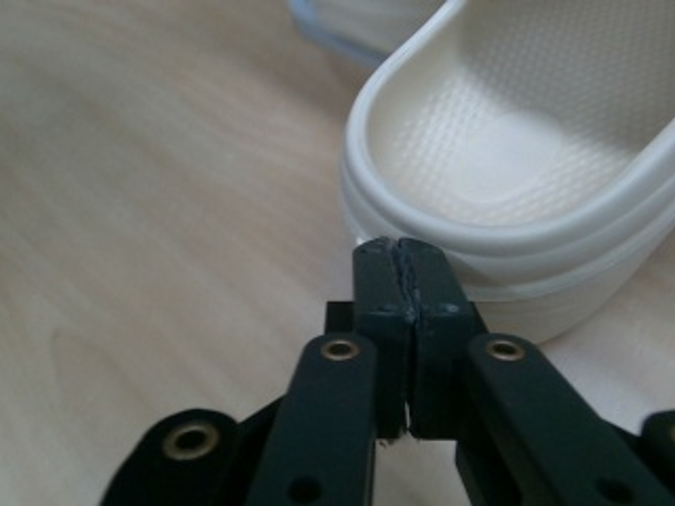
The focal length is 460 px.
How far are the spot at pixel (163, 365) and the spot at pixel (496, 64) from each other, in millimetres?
Just about 163 millimetres.
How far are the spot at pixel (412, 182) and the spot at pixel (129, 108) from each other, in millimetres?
Just about 159 millimetres.
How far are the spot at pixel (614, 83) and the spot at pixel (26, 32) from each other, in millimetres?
Just about 324 millimetres.
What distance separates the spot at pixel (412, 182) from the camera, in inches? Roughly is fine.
Approximately 6 inches.
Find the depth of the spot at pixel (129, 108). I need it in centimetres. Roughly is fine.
Looks like 23 centimetres.
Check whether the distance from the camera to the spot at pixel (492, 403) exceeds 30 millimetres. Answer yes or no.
yes
